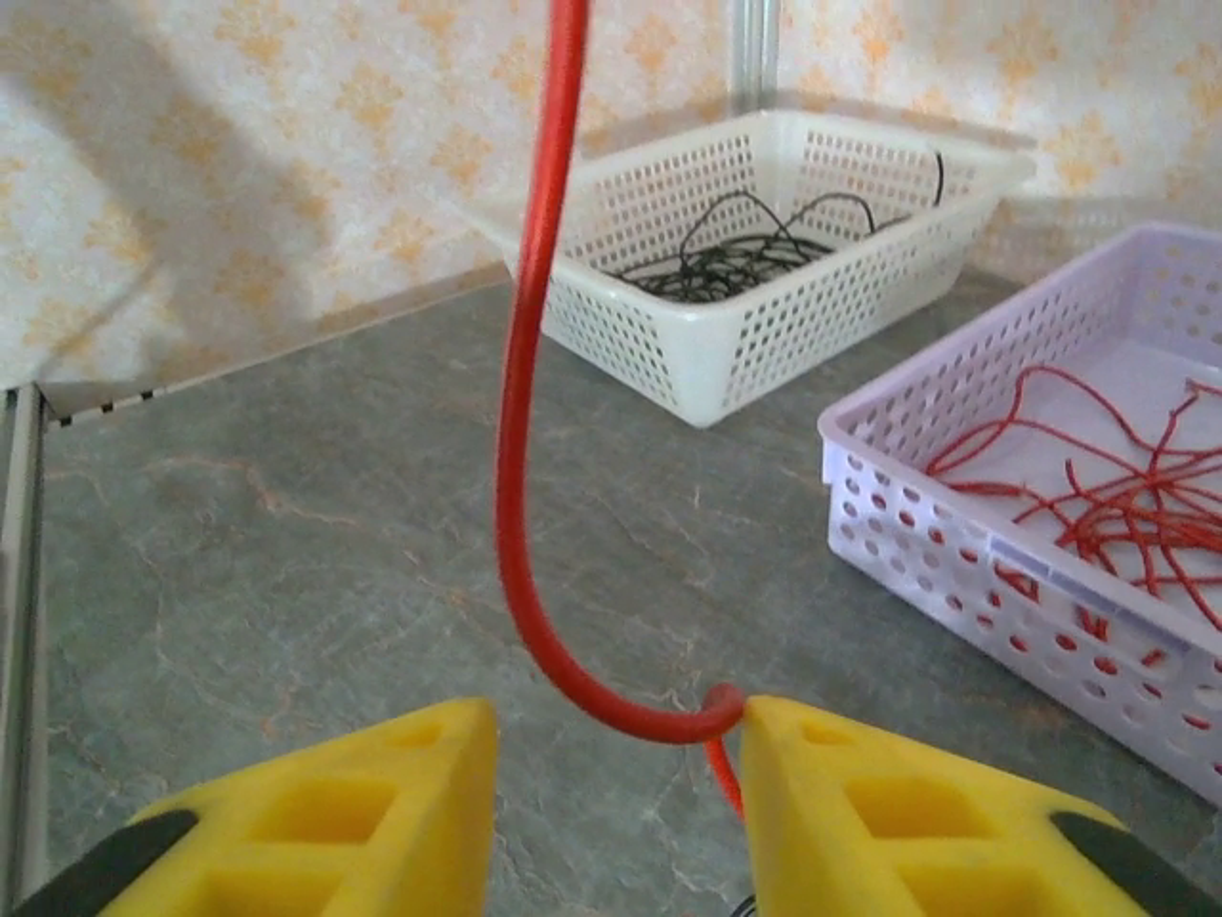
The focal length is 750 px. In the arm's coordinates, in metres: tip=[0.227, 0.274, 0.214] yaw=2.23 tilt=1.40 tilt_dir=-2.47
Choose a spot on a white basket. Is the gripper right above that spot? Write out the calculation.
White basket: at (701, 362)
Where the gripper would land: below the picture
Offset right in the picture ≈ 0.038 m
Offset up in the picture ≈ 0.315 m
Picture right, in the arm's axes = (cos(yaw), sin(yaw)) = (cos(2.23), sin(2.23)) = (-0.612, 0.790)
Picture up, in the arm's axes = (-sin(yaw), cos(yaw)) = (-0.790, -0.612)
Move = offset right * picture right + offset up * picture up = 0.038 * (-0.612, 0.790) + 0.315 * (-0.790, -0.612) = (-0.272, -0.163) m
Target = tip + move = (0.227, 0.274) + (-0.272, -0.163) = (-0.045, 0.111) m
Distance to move = sqrt((-0.272)^2 + (-0.163)^2) = 0.317 m
Lined up (within 0.02 m)? 0.317 >= 0.02, so no
